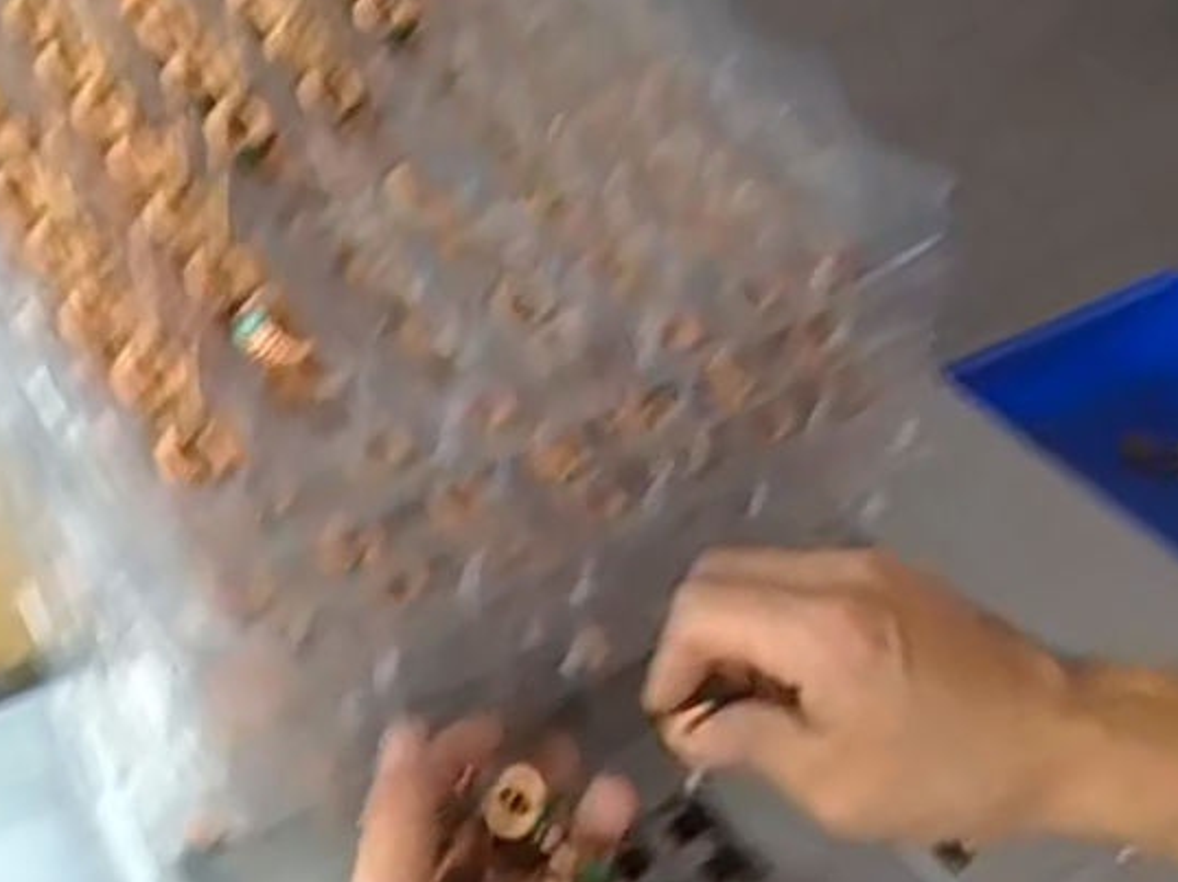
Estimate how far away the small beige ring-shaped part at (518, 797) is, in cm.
42.4
